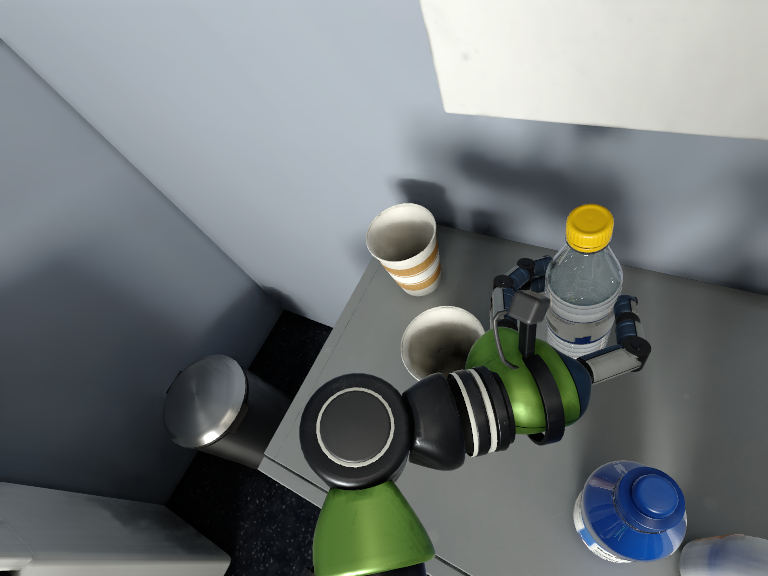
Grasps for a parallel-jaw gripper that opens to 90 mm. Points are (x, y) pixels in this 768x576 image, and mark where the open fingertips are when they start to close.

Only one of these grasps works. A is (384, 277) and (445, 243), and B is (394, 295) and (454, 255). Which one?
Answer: A

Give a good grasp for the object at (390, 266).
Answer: [[382, 278], [448, 250]]

